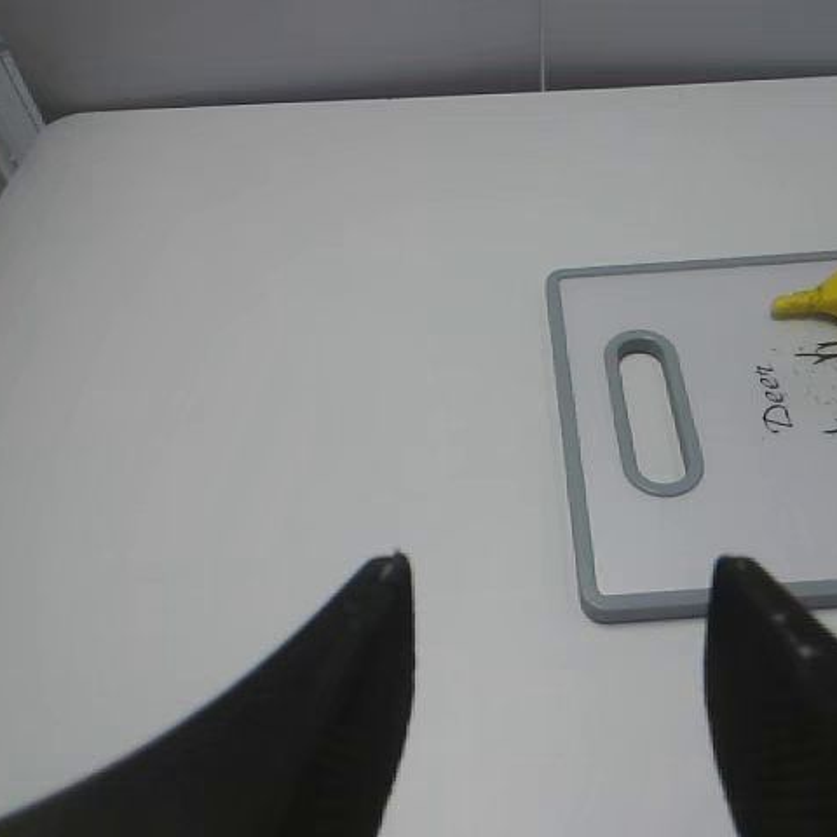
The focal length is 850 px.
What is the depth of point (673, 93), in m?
0.661
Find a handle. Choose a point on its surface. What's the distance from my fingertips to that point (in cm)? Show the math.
Where the fingertips would meet: pixel (558, 624), depth ~ 12.0 cm
Handle: pixel (626, 344), depth ~ 47.2 cm
Forward = object depth - fingertip depth = 47.2 - 12.0 = 35.2 cm
Right of the fingertips ~ 4.4 cm
Down from the fingertips ~ -6.0 cm
Distance = sqrt(forward**2 + right**2 + down**2) = sqrt(35.2**2 + 4.4**2 + (-6.0)**2) = 36.0 cm
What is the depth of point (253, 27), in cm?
64.6
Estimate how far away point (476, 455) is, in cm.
43.2
